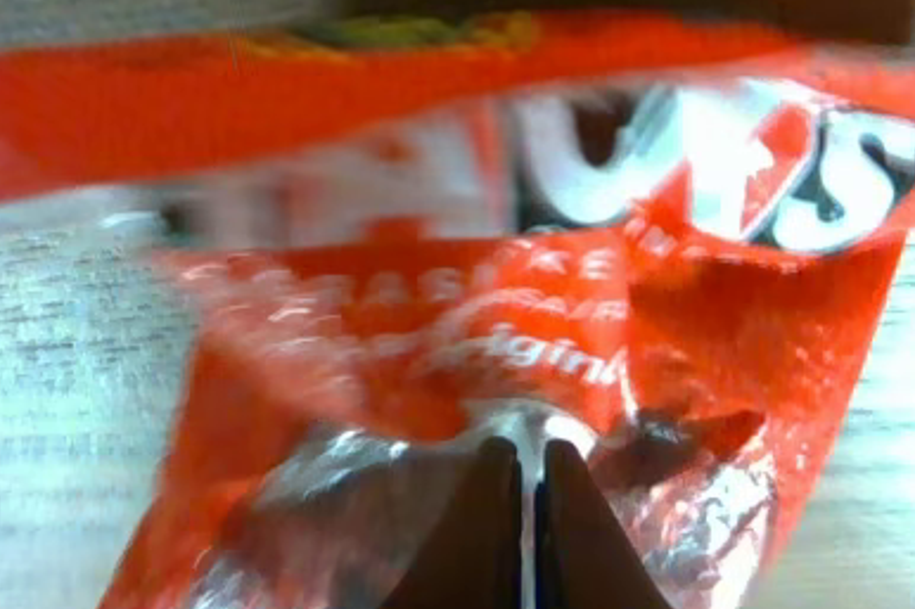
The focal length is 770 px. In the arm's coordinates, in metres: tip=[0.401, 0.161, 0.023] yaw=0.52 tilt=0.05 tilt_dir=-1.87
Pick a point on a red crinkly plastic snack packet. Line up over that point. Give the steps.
Red crinkly plastic snack packet: pixel (555, 219)
Where the gripper would land: (526, 416)
Gap right in the image ≈ 0.003 m
Gap up in the image ≈ 0.030 m
Image right, in the arm's axes = (cos(yaw), sin(yaw)) = (cos(0.52), sin(0.52)) = (0.868, 0.497)
Image up, in the arm's axes = (-sin(yaw), cos(yaw)) = (-0.497, 0.868)
Move = gap right × image right + gap up × image up = 0.003 × (0.868, 0.497) + 0.030 × (-0.497, 0.868) = (-0.012, 0.028) m
New position = tip + move = (0.401, 0.161) + (-0.012, 0.028) = (0.389, 0.189) m
Distance to move = √((-0.012)² + 0.028²) = 0.030 m
Lined up already (within 0.02 m)? 0.030 ≥ 0.02, so no
